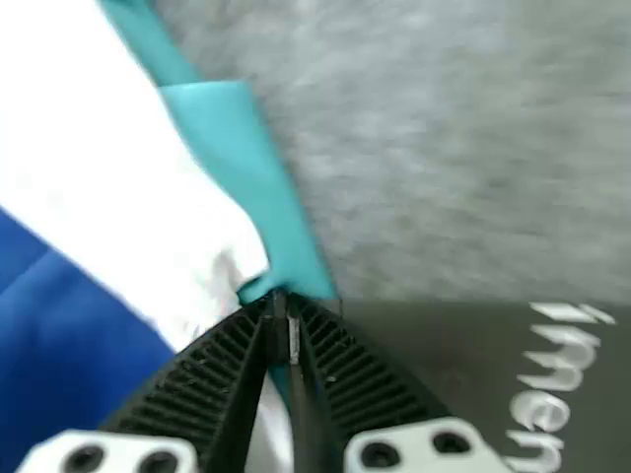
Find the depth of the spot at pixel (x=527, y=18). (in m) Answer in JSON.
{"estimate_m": 0.124}
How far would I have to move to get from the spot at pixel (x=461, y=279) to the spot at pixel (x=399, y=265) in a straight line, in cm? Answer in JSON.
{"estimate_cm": 1.9}
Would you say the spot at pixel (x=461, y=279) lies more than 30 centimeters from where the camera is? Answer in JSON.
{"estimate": false}
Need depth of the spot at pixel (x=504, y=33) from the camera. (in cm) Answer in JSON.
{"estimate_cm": 12.4}
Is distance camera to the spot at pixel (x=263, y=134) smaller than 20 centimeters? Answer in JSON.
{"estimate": true}
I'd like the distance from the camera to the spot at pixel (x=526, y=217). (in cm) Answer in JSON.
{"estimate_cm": 13.2}
